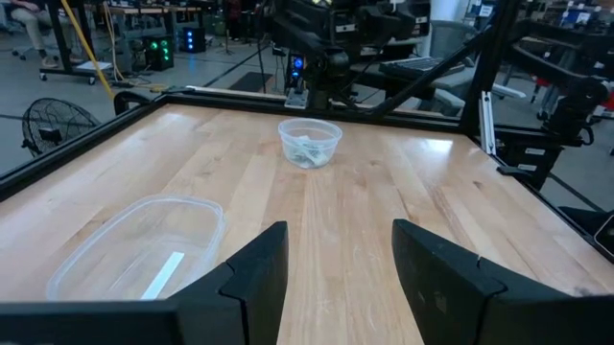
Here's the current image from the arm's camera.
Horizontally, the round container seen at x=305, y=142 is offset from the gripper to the left.
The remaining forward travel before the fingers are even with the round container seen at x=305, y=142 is 38.3 centimeters.
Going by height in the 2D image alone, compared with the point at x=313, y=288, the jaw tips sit higher.
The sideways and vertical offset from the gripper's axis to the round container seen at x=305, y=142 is 1.8 centimeters to the left and 6.2 centimeters down.
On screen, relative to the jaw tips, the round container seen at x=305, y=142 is higher.
